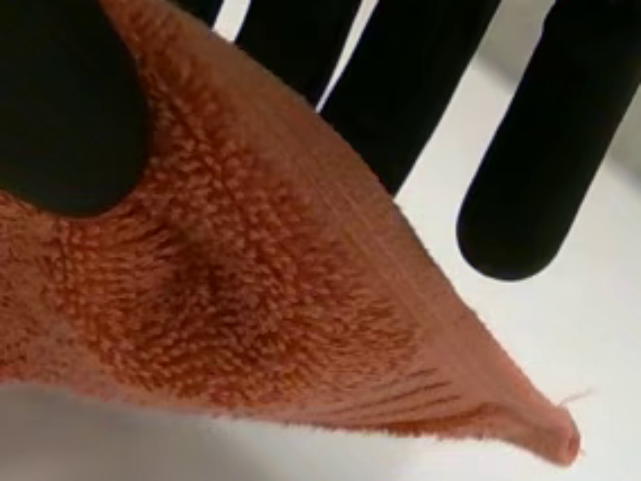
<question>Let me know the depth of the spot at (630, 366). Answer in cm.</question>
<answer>About 42 centimetres</answer>
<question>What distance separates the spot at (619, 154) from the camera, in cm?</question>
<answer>About 65 centimetres</answer>
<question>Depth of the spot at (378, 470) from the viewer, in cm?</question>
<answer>About 28 centimetres</answer>
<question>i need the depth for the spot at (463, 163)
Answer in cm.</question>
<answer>About 50 centimetres</answer>
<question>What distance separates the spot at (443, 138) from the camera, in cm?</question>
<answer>About 52 centimetres</answer>
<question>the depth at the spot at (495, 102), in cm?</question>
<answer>About 63 centimetres</answer>
